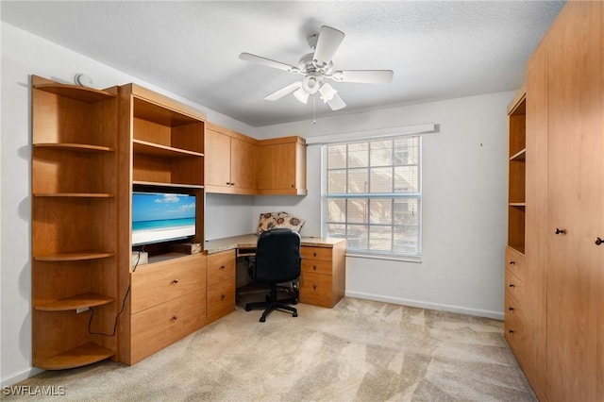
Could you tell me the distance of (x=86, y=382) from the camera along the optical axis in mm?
1939

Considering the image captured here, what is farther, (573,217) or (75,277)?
(75,277)

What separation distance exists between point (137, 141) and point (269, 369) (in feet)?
6.87

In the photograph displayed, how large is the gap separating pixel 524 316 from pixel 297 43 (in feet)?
8.70

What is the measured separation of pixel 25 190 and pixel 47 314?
3.14 feet

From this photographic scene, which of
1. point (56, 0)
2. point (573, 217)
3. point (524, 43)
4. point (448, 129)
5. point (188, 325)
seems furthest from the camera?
point (448, 129)

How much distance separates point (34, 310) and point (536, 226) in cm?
356

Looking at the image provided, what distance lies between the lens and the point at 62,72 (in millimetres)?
2197

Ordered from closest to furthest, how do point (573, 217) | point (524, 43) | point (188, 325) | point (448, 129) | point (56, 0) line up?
1. point (573, 217)
2. point (56, 0)
3. point (524, 43)
4. point (188, 325)
5. point (448, 129)

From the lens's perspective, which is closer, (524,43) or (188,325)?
(524,43)

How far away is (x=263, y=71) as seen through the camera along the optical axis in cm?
255

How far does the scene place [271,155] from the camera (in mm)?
3969

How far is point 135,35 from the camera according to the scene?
204 centimetres

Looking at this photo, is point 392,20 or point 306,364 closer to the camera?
point 392,20

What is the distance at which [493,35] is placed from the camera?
1.97 meters

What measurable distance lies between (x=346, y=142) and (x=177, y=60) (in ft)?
7.43

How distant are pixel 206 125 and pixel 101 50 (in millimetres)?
1035

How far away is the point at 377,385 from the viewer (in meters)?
1.92

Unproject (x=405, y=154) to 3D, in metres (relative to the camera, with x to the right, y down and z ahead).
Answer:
(1.32, -0.60, 3.49)

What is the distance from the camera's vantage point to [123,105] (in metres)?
2.20

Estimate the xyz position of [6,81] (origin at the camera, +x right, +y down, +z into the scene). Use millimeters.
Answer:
(-2051, -827, 1893)

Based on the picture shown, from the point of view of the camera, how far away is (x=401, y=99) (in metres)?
3.27

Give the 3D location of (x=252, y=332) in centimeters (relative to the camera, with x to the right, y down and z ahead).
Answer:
(-49, 130, 270)
